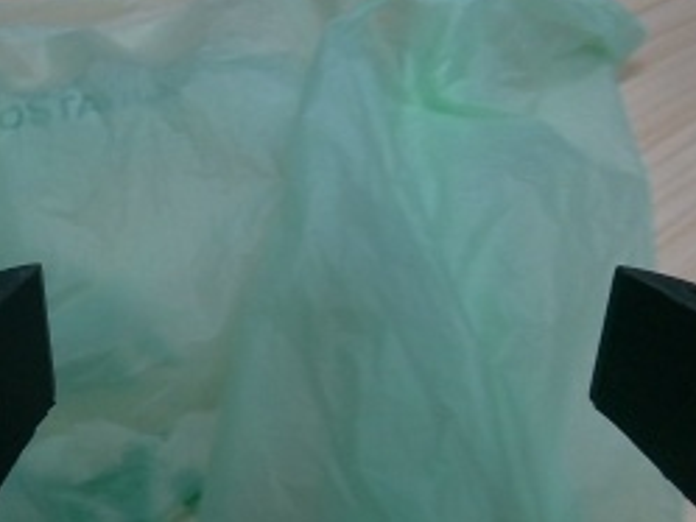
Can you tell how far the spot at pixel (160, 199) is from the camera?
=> about 15.4 cm
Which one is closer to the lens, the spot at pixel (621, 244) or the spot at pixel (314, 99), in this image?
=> the spot at pixel (314, 99)
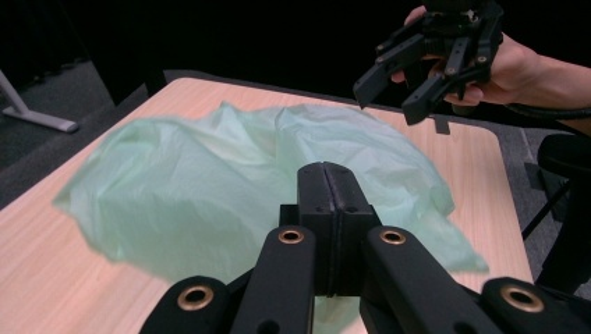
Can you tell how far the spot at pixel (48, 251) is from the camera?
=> about 32.9 cm
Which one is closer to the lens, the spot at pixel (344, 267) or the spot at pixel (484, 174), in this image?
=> the spot at pixel (344, 267)
